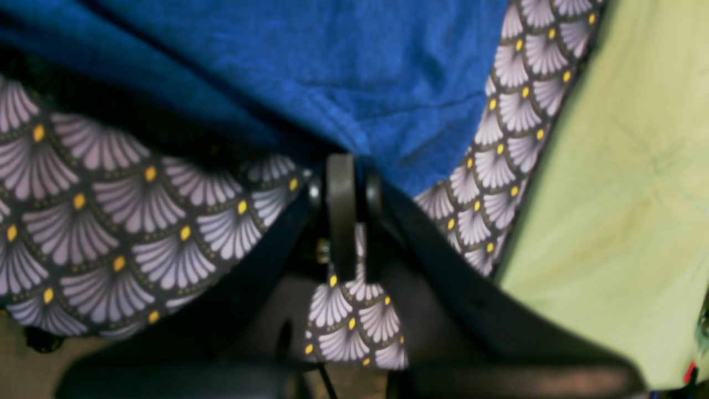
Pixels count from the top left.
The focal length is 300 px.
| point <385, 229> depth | 8.5 centimeters |
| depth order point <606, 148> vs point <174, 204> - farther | point <606, 148> |
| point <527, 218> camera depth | 20.4 centimeters |
